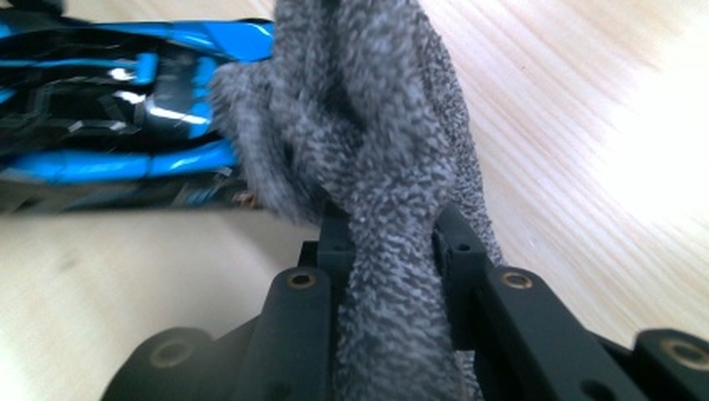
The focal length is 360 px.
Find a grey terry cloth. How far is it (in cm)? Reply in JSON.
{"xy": [340, 114], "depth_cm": 8.5}
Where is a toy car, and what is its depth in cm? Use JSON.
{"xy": [111, 144], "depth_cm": 10.5}
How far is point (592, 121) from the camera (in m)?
0.16
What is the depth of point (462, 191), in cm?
11.1
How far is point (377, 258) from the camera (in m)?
0.07
